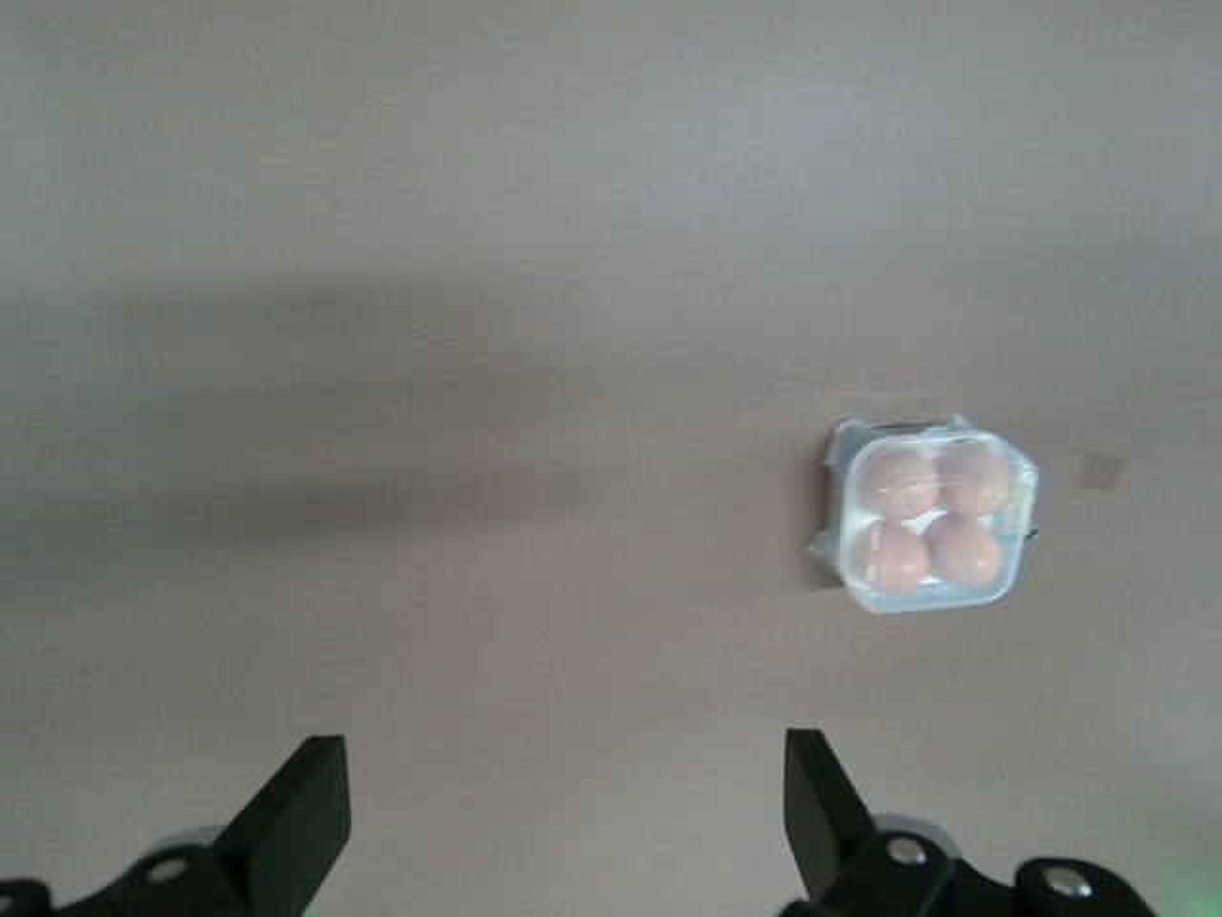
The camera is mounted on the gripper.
From the image, the width of the egg seen at (888, 558) is estimated at 45 mm.
The egg seen at (888, 558) sits 425 mm from the camera.
